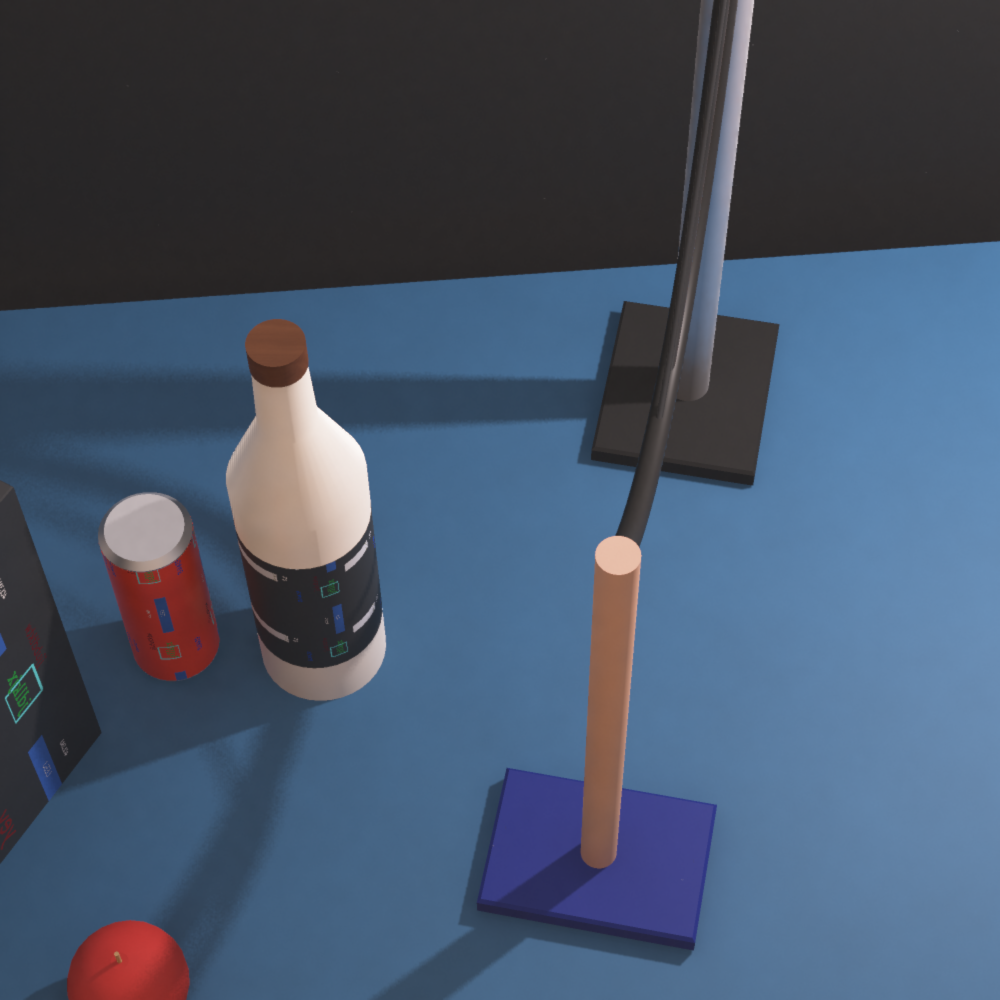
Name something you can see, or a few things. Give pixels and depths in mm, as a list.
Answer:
- can [160,585]: 1197 mm

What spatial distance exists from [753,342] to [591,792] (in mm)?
401

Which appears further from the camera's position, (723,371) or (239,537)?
(723,371)

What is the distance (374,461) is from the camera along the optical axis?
138.0 cm

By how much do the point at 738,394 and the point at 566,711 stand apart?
25.2 cm

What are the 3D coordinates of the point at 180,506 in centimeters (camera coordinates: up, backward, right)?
(-0.4, -120.3, -18.0)

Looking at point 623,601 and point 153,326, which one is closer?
point 623,601

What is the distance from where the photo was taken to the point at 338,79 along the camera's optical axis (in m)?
1.37

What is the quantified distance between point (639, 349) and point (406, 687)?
0.29 metres

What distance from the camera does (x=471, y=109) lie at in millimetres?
1404

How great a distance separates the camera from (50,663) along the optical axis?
117.3 centimetres

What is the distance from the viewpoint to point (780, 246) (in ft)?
5.07

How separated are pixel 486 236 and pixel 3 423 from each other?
36.2 centimetres

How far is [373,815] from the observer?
1.24 meters

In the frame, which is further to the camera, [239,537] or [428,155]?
[428,155]

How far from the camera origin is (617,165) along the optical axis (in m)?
1.46

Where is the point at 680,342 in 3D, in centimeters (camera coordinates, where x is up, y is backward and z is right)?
(8.4, -114.0, 9.6)

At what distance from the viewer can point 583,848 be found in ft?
3.92
